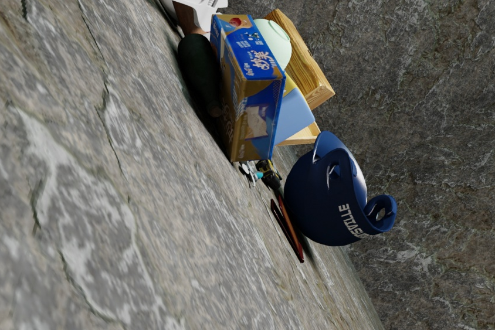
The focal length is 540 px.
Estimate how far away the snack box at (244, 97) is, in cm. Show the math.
Endpoints: (242, 15), (261, 159)
True span ≈ 23.1 cm
Apparent span = √((261 − 242)² + (159 − 15)²) = 145 px
Depth = focal length × true span ÷ apparent span = 540 × 23.1 ÷ 145 = 86.0 cm
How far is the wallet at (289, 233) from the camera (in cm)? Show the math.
Endpoints: (273, 199), (301, 263)
True span ≈ 13.2 cm
Apparent span = √((301 − 273)² + (263 − 199)²) = 70 px
Depth = focal length × true span ÷ apparent span = 540 × 13.2 ÷ 70 = 101.8 cm
